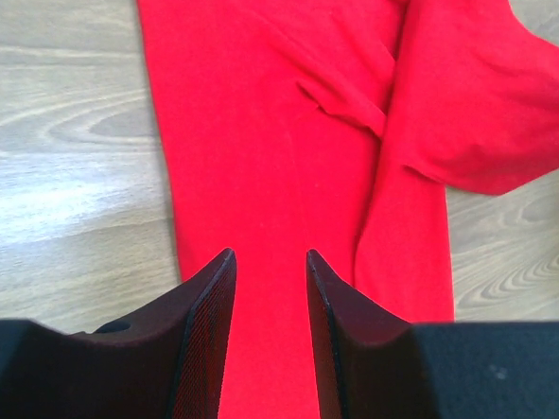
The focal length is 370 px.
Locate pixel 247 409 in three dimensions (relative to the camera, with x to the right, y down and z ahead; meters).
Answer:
(-0.024, 0.150, 0.276)

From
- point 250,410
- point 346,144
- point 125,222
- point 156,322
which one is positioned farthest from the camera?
point 346,144

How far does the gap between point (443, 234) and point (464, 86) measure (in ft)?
0.449

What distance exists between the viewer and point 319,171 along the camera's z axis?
0.306 meters

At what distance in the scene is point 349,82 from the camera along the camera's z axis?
309mm

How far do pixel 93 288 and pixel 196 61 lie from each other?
0.560ft

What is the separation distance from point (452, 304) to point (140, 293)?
286mm

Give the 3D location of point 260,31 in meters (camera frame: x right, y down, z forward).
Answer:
(-0.015, -0.138, 0.286)

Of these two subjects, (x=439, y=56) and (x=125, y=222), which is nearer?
(x=125, y=222)

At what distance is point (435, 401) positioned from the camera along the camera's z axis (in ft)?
0.096

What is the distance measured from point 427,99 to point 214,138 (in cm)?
19.0

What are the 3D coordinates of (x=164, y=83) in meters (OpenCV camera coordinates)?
(-0.080, -0.087, 0.256)

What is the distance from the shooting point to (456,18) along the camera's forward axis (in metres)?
0.329

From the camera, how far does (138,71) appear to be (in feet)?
0.831

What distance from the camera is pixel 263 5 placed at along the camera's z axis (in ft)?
0.946

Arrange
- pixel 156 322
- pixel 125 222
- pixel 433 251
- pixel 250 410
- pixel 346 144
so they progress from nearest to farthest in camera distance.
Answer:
pixel 156 322 → pixel 125 222 → pixel 250 410 → pixel 346 144 → pixel 433 251

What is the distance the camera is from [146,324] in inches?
2.92

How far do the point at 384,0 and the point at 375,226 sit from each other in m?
0.208

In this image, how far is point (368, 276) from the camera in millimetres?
322

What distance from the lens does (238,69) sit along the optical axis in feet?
0.908

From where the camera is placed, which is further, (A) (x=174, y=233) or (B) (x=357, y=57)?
(B) (x=357, y=57)

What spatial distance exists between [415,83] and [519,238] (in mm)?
230

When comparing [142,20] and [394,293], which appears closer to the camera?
[142,20]
